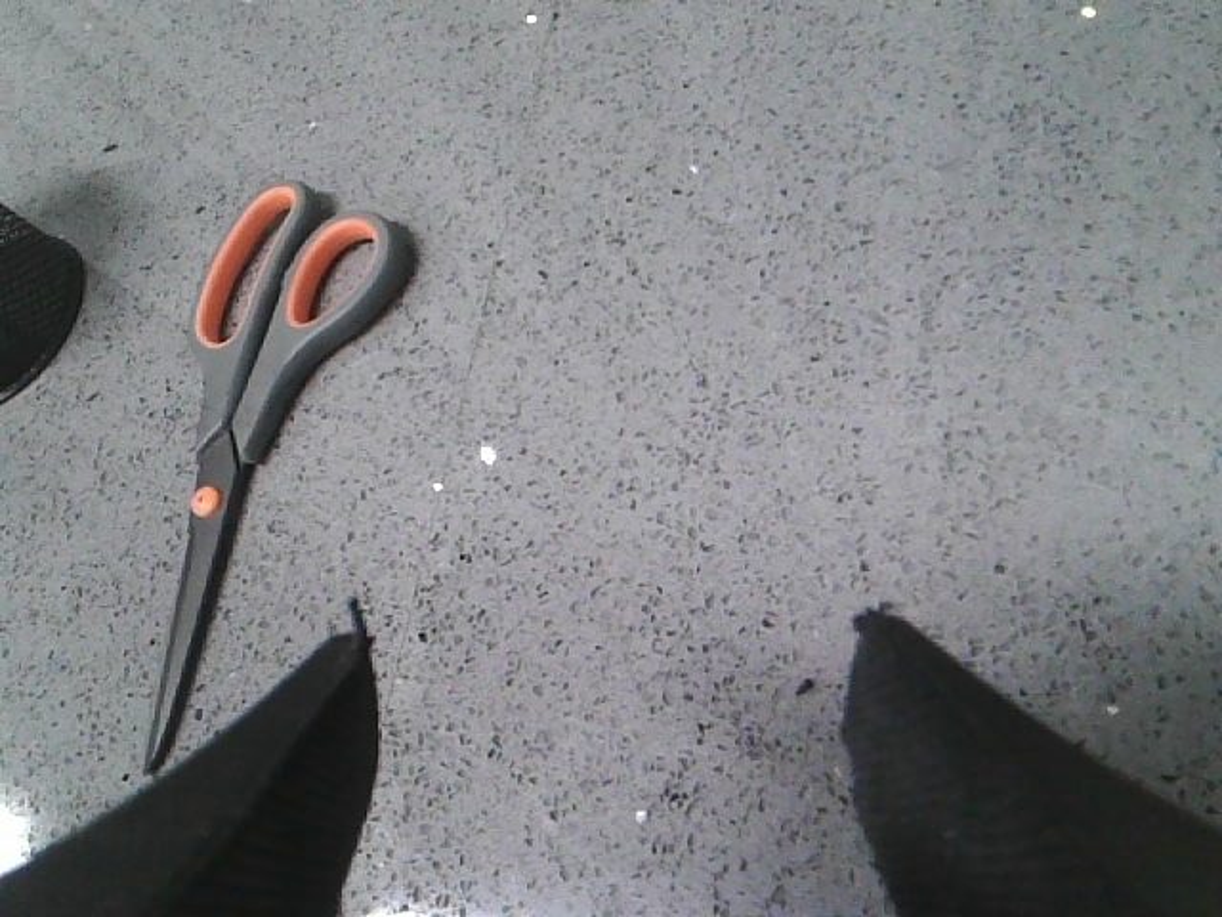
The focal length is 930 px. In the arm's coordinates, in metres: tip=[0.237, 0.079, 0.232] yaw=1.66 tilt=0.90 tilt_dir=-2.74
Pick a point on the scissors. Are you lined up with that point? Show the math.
Scissors: at (251, 402)
Where the gripper would land if lowered vertically: (810, 793)
Offset right in the image ≈ -0.163 m
Offset up in the image ≈ 0.129 m
Image right, in the arm's axes = (cos(yaw), sin(yaw)) = (cos(1.66), sin(1.66)) = (-0.089, 0.996)
Image up, in the arm's axes = (-sin(yaw), cos(yaw)) = (-0.996, -0.089)
Move = offset right × image right + offset up × image up = -0.163 × (-0.089, 0.996) + 0.129 × (-0.996, -0.089) = (-0.114, -0.174) m
New position = tip + move = (0.237, 0.079) + (-0.114, -0.174) = (0.123, -0.095) m
Length of the move = √((-0.114)² + (-0.174)²) = 0.208 m
Lined up (within 0.02 m)? 0.208 ≥ 0.02, so no
